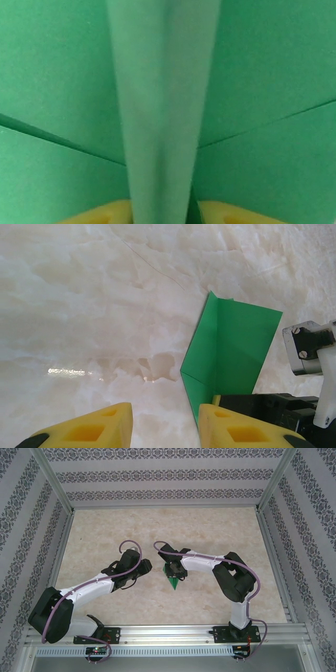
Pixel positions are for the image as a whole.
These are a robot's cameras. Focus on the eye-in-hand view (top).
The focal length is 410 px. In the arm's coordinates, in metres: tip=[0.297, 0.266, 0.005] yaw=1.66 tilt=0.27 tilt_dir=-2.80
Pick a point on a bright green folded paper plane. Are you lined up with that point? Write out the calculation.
Bright green folded paper plane: at (282, 16)
Where the gripper would land: (169, 218)
Error right in the picture: about 0.022 m
Error up in the picture: about 0.045 m
Picture right, in the arm's axes = (cos(yaw), sin(yaw)) = (cos(1.66), sin(1.66)) = (-0.089, 0.996)
Picture up, in the arm's axes = (-sin(yaw), cos(yaw)) = (-0.996, -0.089)
Move = error right * picture right + error up * picture up = 0.022 * (-0.089, 0.996) + 0.045 * (-0.996, -0.089) = (-0.047, 0.018) m
Goal = tip + move = (0.297, 0.266) + (-0.047, 0.018) = (0.250, 0.284) m
Distance to move = sqrt((-0.047)^2 + 0.018^2) = 0.050 m
Lined up (within 0.02 m)? 0.050 >= 0.02, so no
